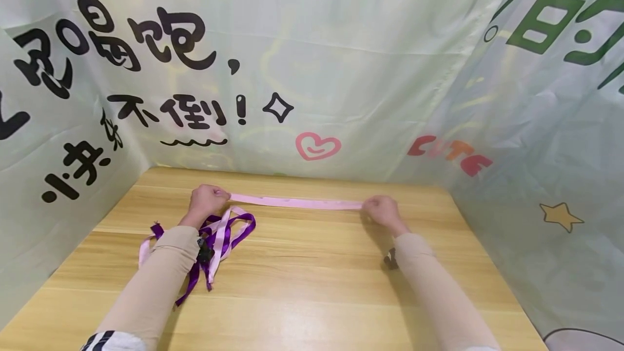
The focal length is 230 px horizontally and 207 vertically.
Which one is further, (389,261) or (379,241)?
(379,241)

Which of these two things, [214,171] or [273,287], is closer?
[273,287]

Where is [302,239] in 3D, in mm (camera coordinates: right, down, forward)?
(-13, 182, 587)

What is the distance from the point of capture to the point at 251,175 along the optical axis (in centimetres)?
77.4

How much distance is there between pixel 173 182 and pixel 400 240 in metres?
0.67

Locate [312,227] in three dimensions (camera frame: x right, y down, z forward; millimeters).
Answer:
(12, 156, 617)

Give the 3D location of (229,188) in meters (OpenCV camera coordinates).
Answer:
(-0.250, 0.047, 0.729)

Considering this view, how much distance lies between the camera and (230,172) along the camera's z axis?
0.76m

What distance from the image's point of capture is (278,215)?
633mm

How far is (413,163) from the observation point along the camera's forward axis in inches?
27.42

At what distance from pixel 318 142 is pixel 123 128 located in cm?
50.9

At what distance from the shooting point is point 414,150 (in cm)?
65.4

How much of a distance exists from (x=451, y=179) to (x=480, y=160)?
12.6 cm

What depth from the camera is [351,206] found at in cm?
69.3

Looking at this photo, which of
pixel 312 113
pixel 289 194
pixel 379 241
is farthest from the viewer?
pixel 289 194

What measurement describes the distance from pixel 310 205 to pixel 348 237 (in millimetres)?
147

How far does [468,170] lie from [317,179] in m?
0.46

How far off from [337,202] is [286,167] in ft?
0.66

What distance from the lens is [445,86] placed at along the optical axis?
0.50 metres

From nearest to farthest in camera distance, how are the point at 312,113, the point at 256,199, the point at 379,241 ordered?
1. the point at 312,113
2. the point at 379,241
3. the point at 256,199

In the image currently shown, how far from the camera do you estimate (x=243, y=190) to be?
73.5 cm

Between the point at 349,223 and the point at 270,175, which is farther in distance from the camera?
the point at 270,175

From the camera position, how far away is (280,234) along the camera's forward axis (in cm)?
58.9
